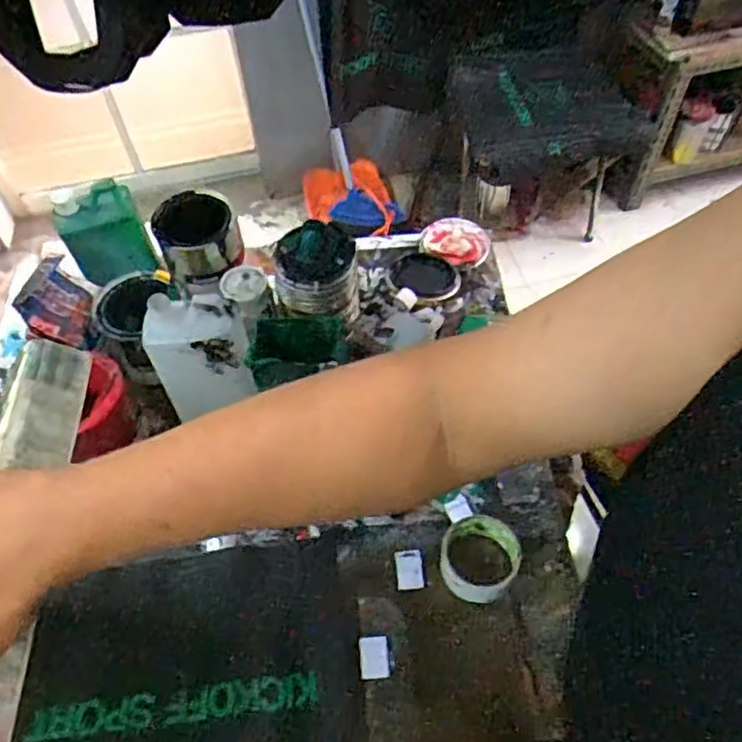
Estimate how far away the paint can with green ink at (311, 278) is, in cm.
84.2
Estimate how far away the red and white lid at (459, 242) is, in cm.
103.6
